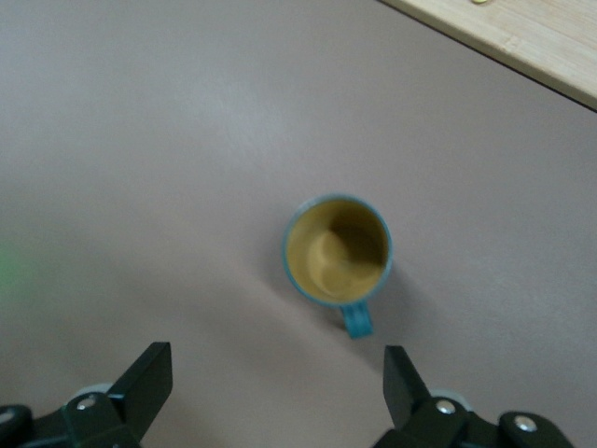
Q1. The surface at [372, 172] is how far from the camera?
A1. Roughly 14.5 in.

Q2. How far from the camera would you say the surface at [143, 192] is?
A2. It's 16.2 in away.

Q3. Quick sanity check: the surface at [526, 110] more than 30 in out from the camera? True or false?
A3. false

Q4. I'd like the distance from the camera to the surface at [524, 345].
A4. The depth is 12.4 in.

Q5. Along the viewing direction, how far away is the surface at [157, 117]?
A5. Its depth is about 16.9 in.

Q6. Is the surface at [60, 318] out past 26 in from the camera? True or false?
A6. false

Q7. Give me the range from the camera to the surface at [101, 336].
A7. Estimated at 15.1 in.

